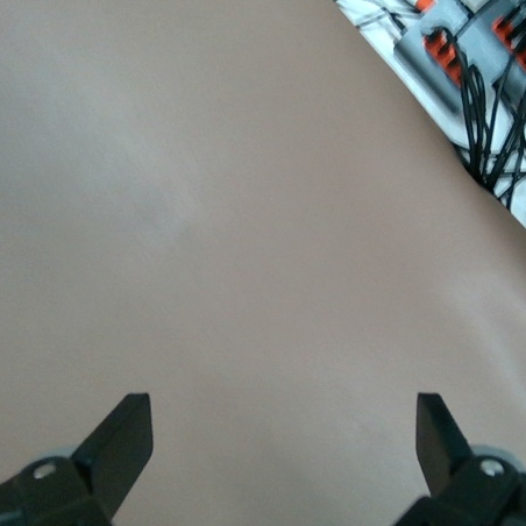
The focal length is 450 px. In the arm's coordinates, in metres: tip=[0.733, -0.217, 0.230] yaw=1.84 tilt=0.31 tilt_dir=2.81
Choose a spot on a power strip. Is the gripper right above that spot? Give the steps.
Power strip: at (484, 49)
Where the gripper would land: (255, 368)
Offset right in the picture ≈ 0.233 m
Offset up in the picture ≈ 0.314 m
Picture right, in the arm's axes = (cos(yaw), sin(yaw)) = (cos(1.84), sin(1.84)) = (-0.266, 0.964)
Picture up, in the arm's axes = (-sin(yaw), cos(yaw)) = (-0.964, -0.266)
Move = offset right × picture right + offset up × picture up = 0.233 × (-0.266, 0.964) + 0.314 × (-0.964, -0.266) = (-0.365, 0.141) m
New position = tip + move = (0.733, -0.217) + (-0.365, 0.141) = (0.368, -0.076) m
Distance to move = √((-0.365)² + 0.141²) = 0.391 m
Lined up (within 0.02 m)? 0.391 ≥ 0.02, so no
